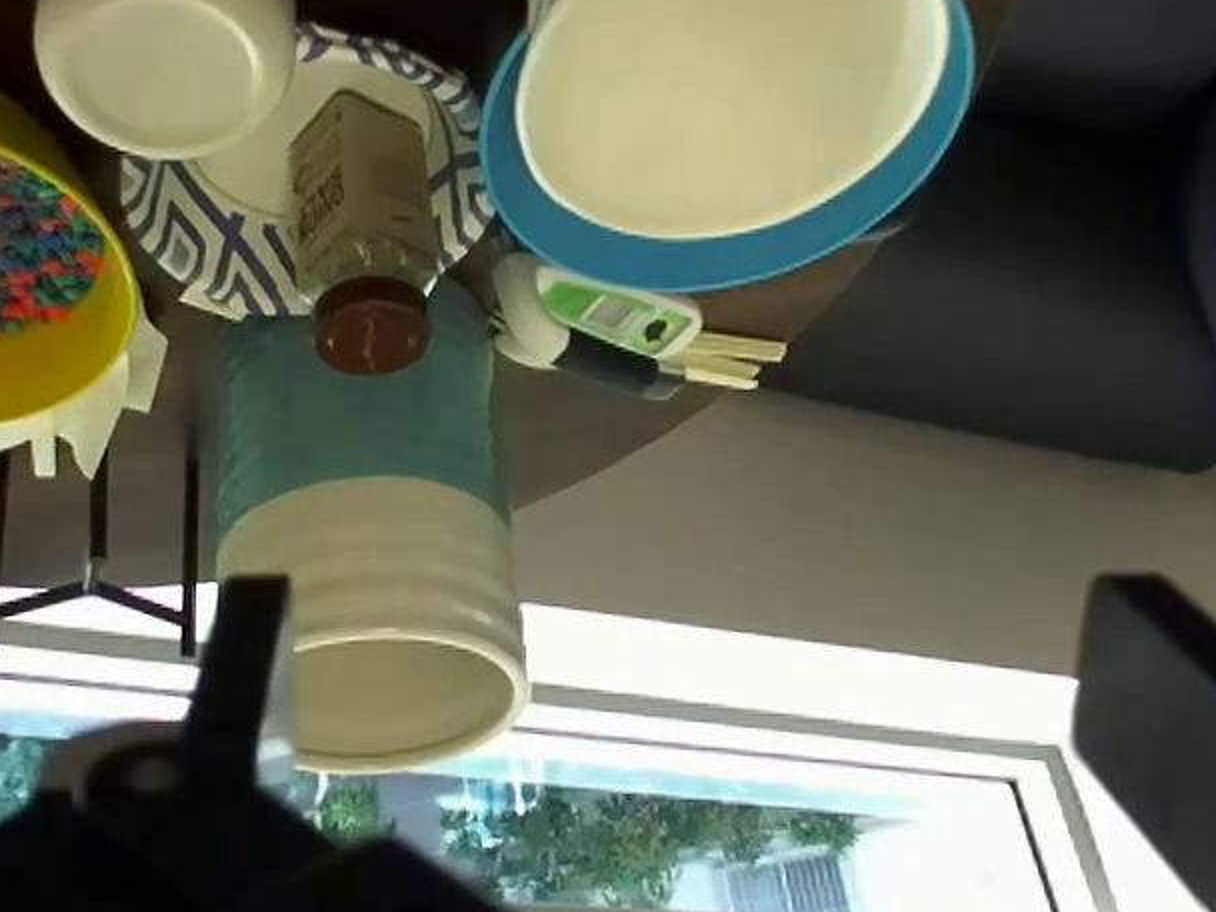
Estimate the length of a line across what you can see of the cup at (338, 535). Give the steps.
True size ~ 11.8 cm
Opposite edges: (218, 549), (507, 517)
Size in the image = sqrt((507 - 218)**2 + (549 - 517)**2) = 291 px
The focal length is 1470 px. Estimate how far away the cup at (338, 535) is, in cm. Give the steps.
Distance = focal length * true size / size in the image = 1470 * 11.8 / 291 = 59.6 cm
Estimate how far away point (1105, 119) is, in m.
1.62
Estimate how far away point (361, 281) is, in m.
0.53
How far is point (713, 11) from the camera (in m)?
0.31
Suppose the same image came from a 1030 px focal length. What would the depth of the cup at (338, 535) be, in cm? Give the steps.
Distance = focal length * true size / size in the image = 1030 * 11.8 / 291 = 41.8 cm
